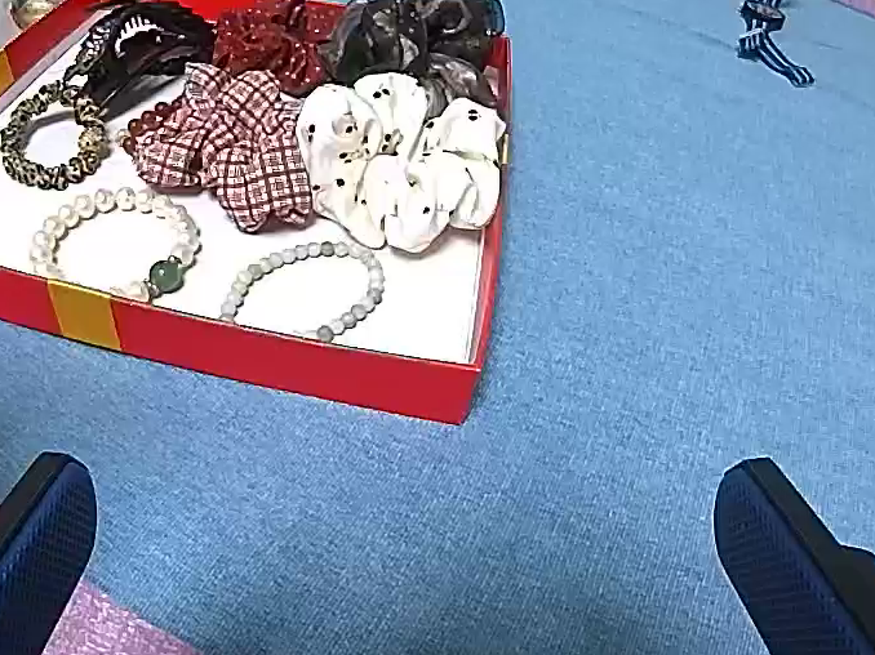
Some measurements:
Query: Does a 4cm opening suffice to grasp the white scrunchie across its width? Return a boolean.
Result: False
